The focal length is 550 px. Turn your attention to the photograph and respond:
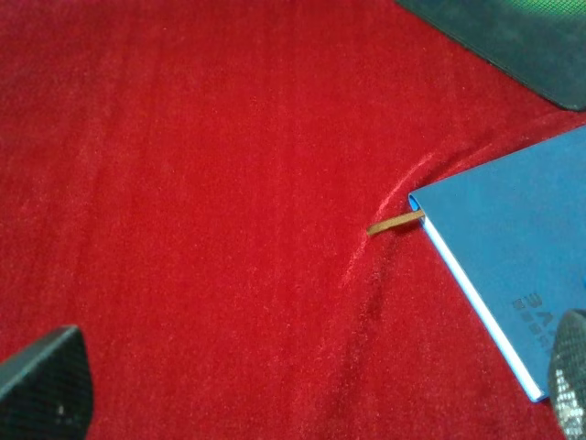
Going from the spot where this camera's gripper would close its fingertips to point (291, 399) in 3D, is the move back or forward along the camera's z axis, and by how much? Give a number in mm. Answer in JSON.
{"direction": "forward", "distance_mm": 197}

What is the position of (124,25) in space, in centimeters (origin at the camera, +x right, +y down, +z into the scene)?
(-16.0, -18.3, 51.9)

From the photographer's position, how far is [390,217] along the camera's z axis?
0.393 meters

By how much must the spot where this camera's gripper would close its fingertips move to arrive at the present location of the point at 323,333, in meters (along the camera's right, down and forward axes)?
(0.012, 0.038, 0.220)

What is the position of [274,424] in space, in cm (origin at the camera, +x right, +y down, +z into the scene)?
(-1.3, 11.3, 31.2)

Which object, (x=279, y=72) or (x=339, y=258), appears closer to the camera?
(x=339, y=258)

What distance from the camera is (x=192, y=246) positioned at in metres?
0.382

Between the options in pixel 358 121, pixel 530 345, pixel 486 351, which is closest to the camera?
pixel 530 345

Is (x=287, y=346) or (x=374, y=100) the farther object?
(x=374, y=100)

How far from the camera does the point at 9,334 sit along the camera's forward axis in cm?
34.4

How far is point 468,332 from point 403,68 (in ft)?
0.815

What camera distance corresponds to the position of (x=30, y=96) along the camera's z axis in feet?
1.530

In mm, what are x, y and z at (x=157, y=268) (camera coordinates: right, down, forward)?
(-94, 30, 372)

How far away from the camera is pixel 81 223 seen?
0.393m

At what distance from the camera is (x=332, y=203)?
40.2 centimetres

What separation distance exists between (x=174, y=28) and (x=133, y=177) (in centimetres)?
17.4

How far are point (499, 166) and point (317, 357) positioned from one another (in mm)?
195

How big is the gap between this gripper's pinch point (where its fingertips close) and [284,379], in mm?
213

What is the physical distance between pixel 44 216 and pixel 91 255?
5.1 cm

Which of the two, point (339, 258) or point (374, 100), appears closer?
point (339, 258)

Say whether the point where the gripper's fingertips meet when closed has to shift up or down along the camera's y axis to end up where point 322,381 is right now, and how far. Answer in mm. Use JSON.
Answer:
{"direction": "down", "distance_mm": 63}

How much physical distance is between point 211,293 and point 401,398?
0.133 metres

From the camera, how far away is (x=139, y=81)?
476 mm

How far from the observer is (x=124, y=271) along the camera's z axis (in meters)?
0.370

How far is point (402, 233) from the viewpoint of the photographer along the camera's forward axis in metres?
0.389

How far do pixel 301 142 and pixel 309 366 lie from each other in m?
0.182

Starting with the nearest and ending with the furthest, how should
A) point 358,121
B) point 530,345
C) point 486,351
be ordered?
point 530,345 < point 486,351 < point 358,121
